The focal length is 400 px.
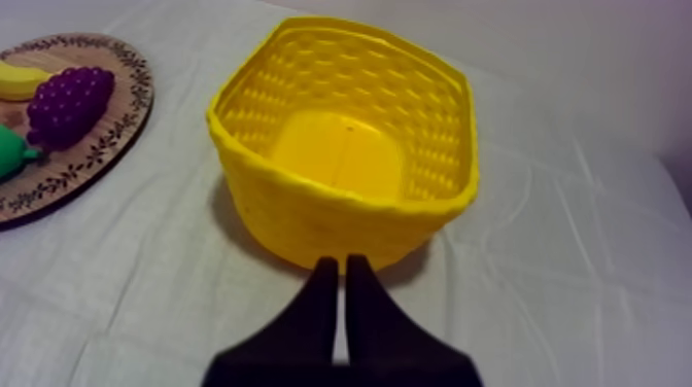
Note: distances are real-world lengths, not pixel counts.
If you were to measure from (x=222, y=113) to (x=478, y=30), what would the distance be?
1.535 ft

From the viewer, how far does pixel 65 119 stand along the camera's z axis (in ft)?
0.895

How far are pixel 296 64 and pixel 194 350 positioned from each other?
262 mm

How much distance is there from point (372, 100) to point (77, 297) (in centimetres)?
32.4

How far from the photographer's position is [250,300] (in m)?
0.265

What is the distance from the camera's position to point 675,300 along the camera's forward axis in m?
0.394

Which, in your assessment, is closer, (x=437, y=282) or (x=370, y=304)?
(x=370, y=304)

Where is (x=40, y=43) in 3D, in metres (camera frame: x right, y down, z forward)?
(-0.405, -0.194, 0.367)

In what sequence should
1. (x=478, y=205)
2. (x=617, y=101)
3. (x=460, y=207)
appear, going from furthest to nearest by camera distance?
(x=617, y=101) > (x=478, y=205) > (x=460, y=207)

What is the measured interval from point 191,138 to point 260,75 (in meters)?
0.101

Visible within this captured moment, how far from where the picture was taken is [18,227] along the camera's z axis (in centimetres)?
23.3

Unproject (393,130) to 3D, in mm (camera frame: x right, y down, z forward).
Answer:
(37, -67, 408)

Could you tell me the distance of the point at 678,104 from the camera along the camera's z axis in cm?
57.6

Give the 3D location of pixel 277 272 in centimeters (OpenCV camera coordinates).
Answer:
(-5.8, 5.6, 28.5)

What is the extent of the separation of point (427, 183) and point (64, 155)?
1.061 feet

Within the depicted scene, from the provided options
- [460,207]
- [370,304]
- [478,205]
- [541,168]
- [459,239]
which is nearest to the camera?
[370,304]

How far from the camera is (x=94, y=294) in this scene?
22.7 cm

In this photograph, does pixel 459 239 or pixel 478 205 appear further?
pixel 478 205

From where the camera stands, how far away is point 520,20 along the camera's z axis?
54.2cm

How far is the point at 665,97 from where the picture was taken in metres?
0.574

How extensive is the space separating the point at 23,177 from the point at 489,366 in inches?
16.47

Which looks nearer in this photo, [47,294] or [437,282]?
[47,294]

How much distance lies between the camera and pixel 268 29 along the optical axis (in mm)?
510
